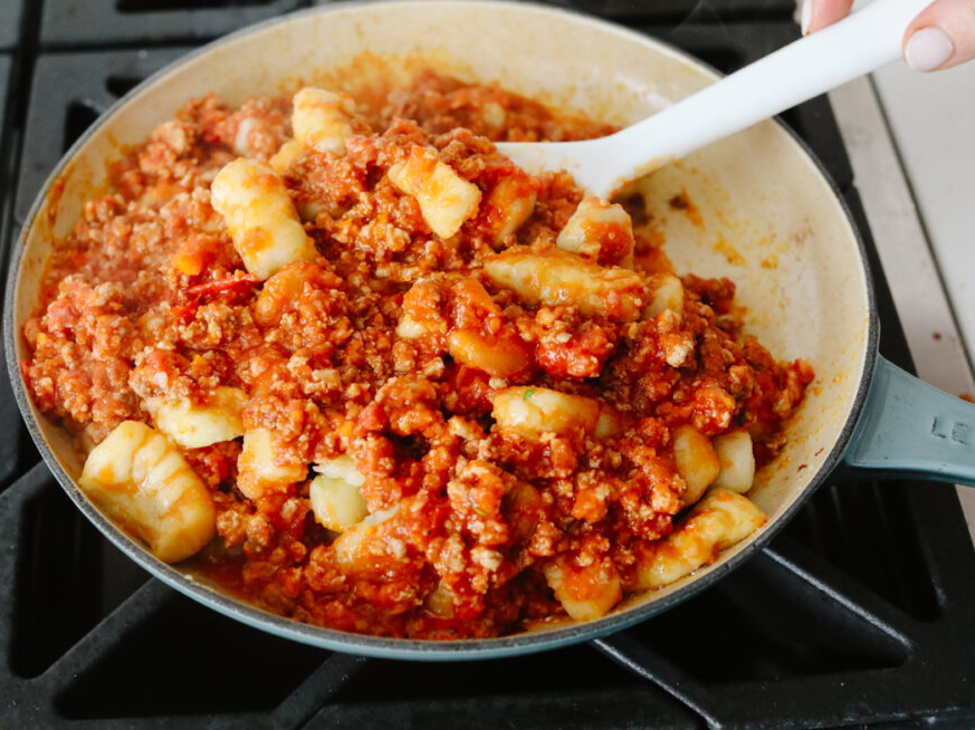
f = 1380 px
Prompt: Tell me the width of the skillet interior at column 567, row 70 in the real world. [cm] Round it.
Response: Around 30 cm.

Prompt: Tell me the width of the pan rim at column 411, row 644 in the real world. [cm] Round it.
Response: Around 23 cm.

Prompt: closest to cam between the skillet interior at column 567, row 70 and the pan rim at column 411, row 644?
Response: The pan rim.

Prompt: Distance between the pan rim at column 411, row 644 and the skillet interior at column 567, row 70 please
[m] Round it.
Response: Around 0.26 m.

